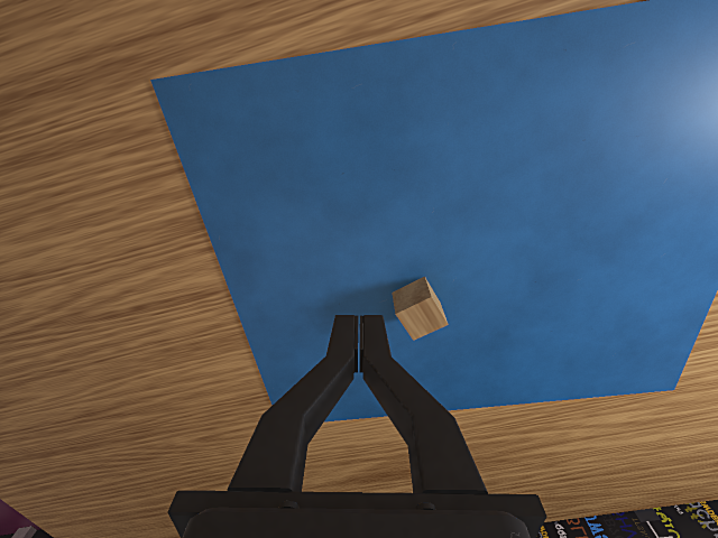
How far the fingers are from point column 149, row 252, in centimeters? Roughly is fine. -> Approximately 24 cm.
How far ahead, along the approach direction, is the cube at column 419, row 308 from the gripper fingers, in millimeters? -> It's 112 mm.
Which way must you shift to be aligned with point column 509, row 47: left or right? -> Should be right.
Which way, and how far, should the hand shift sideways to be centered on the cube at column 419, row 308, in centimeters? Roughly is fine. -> I'd say 5 cm right.
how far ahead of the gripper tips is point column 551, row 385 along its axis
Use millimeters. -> About 145 mm.
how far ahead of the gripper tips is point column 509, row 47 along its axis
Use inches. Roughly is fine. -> Around 6 in to go.
